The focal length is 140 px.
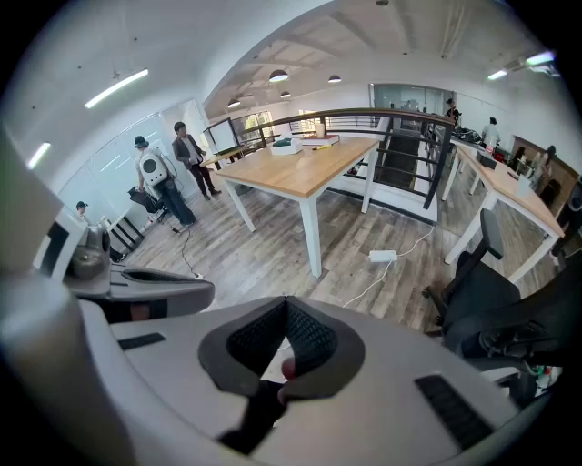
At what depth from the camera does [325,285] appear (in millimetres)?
949

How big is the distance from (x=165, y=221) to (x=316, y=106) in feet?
22.86

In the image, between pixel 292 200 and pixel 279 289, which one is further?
pixel 292 200

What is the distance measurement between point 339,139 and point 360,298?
3.921ft

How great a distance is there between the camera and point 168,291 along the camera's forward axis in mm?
81

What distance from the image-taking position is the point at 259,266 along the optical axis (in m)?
1.19

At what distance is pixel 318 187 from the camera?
50.4 cm

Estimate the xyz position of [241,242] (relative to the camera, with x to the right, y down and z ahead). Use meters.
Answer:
(-0.537, 0.124, 1.462)

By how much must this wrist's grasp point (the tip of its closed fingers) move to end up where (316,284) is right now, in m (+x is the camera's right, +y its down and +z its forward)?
(0.204, 0.340, 0.861)

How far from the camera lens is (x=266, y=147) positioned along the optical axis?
125.7 centimetres

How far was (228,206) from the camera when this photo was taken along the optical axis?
2154 millimetres

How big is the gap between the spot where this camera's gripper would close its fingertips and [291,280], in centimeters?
98.4

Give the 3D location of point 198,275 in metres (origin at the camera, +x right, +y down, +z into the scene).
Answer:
(-0.953, 0.459, 1.242)

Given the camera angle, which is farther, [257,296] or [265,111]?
[265,111]

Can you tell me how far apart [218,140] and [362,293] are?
2.51m

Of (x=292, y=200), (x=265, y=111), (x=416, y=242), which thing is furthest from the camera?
(x=265, y=111)

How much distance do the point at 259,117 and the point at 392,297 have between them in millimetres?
7937

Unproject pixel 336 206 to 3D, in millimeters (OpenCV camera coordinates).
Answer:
(536, -295, 1548)

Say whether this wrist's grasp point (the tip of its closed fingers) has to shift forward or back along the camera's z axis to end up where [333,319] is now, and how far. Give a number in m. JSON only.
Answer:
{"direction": "back", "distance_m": 0.036}

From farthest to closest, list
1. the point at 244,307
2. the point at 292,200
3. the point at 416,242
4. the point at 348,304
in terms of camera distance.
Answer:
1. the point at 292,200
2. the point at 416,242
3. the point at 348,304
4. the point at 244,307

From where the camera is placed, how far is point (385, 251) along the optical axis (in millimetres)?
984

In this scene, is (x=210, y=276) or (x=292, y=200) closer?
(x=210, y=276)

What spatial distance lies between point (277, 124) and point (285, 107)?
6.61m

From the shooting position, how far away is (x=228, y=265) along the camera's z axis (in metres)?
1.27

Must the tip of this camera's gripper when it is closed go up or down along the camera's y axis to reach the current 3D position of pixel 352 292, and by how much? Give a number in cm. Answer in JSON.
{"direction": "down", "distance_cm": 37.4}

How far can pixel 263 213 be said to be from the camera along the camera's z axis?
69.41 inches

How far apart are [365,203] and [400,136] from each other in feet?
2.53
